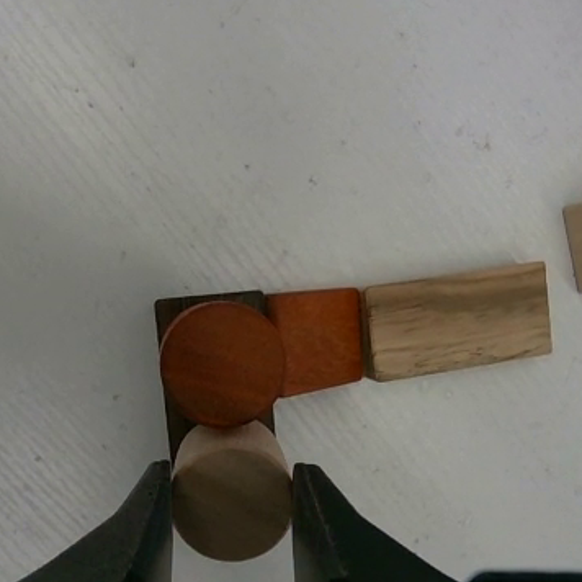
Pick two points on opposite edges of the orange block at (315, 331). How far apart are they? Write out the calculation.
True span ~ 2.9 cm
Endpoints: (312, 292), (320, 388)
Span in pixels = sqrt((320 - 312)**2 + (388 - 292)**2) = 96 px
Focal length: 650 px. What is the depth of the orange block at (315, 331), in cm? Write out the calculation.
Depth = focal length * true span / span in pixels = 650 * 2.9 / 96 = 19.6 cm
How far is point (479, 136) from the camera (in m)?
0.203
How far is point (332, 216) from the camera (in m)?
0.201
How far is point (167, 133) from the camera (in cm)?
18.7
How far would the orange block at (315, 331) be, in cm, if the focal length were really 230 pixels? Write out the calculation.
Depth = focal length * true span / span in pixels = 230 * 2.9 / 96 = 6.9 cm
